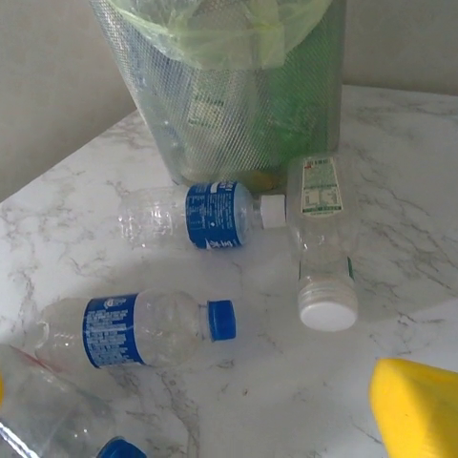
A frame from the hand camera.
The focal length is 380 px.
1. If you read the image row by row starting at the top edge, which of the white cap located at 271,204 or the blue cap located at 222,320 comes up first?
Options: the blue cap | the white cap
the white cap
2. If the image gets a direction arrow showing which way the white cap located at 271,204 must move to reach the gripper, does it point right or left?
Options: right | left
left
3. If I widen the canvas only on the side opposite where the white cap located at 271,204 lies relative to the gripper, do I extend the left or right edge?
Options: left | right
left
